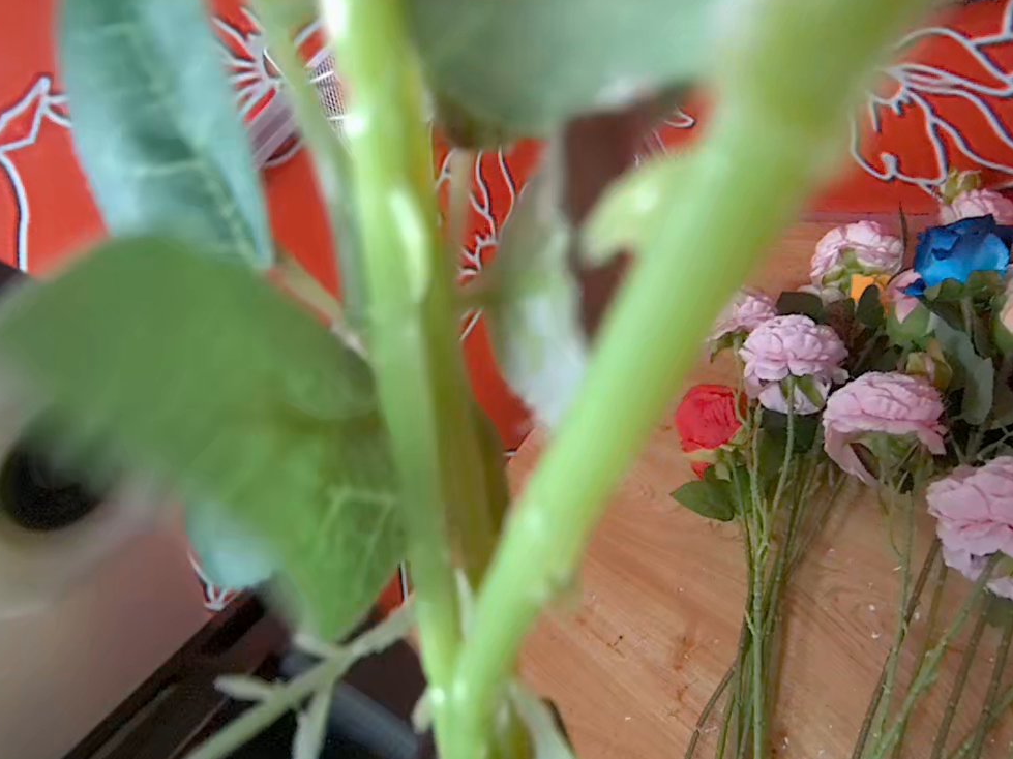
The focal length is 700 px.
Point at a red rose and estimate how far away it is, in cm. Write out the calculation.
Pixel: (714, 410)
Edges: (682, 448), (732, 390)
Span in pixels = √((732 - 682)² + (448 - 390)²) = 77 px
Real span ≈ 6.4 cm
Distance from the camera = focal length × real span / span in pixels = 700 × 6.4 / 77 = 58.2 cm
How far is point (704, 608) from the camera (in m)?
0.54
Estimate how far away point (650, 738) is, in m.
0.50
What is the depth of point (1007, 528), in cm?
37.6
